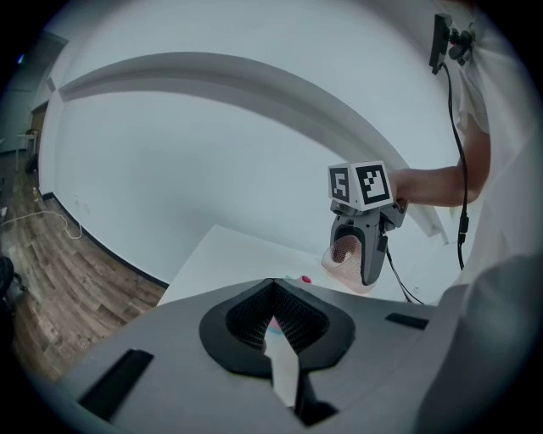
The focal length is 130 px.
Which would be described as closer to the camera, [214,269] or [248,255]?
[214,269]

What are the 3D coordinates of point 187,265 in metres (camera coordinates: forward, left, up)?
(0.300, 0.231, -0.132)

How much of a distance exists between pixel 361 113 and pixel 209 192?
818 millimetres

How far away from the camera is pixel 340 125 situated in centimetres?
55.2

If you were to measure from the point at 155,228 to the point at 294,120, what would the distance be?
39.31 inches

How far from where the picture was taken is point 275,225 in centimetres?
68.8

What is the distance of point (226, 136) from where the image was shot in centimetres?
52.9

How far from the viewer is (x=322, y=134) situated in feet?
1.846

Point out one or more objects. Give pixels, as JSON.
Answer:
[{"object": "cup", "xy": [341, 258]}]

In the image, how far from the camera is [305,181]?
63.1 cm

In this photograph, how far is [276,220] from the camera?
67.9 cm

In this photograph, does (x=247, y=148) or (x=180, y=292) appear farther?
(x=247, y=148)

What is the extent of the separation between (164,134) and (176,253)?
0.699 m

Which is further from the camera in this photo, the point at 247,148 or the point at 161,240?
the point at 161,240

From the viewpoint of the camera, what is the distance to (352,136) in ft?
1.875

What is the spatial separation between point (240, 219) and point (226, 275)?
1.178ft

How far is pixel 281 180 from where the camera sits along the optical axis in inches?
24.32

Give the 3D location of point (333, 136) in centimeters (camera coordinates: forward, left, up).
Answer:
(56.8, -31.7, 43.0)
